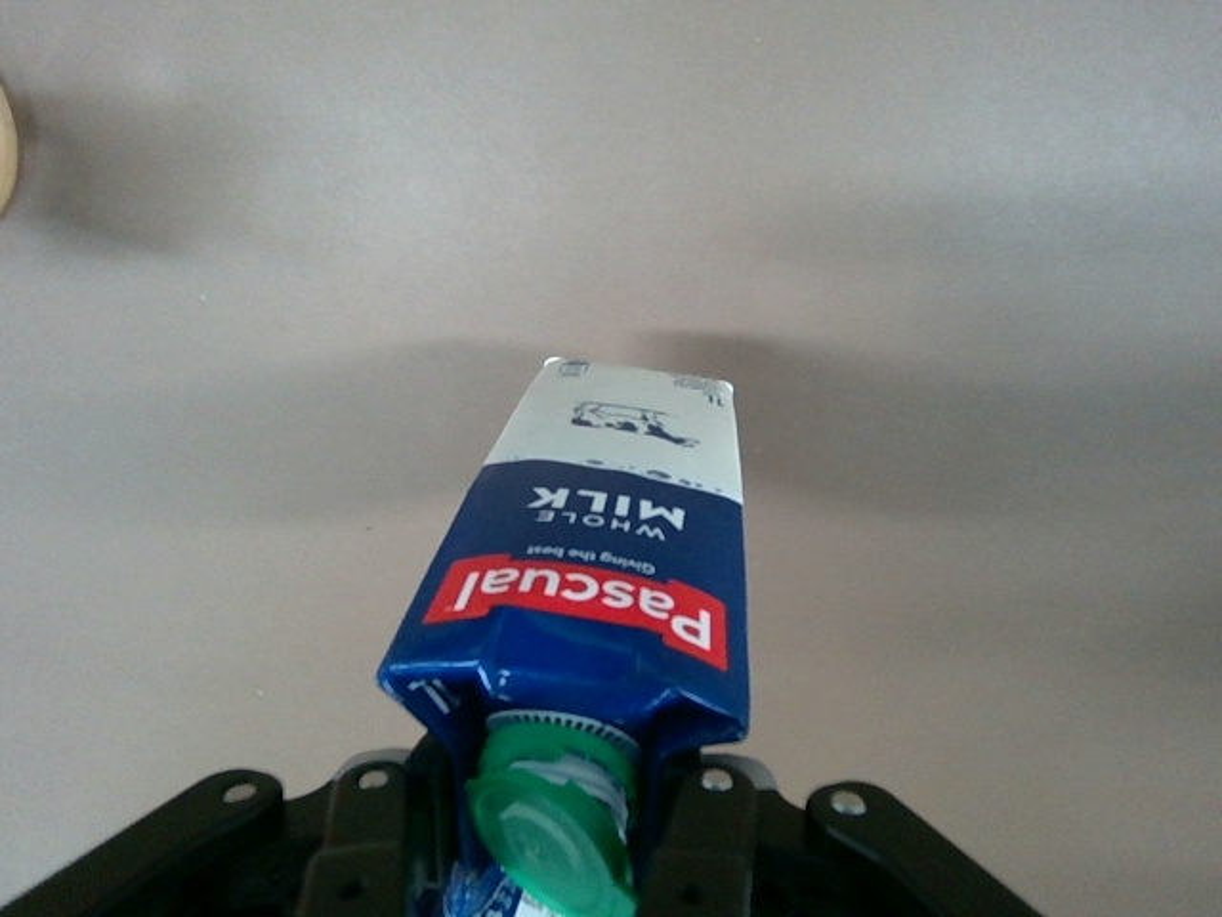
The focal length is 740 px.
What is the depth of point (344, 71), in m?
0.370
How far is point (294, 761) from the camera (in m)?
0.520
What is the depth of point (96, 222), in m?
0.401
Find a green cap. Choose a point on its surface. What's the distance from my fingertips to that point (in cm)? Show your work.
Where the fingertips would meet: at (570, 746), depth ~ 16.4 cm
Green cap: at (548, 831), depth ~ 11.1 cm
Ahead = object depth - fingertip depth = 11.1 - 16.4 = -5.3 cm
Right of the fingertips ~ 0.0 cm
Down from the fingertips ~ -0.7 cm
Straight-line distance = sqrt(ahead**2 + right**2 + down**2) = sqrt((-5.3)**2 + 0.0**2 + (-0.7)**2) = 5.3 cm
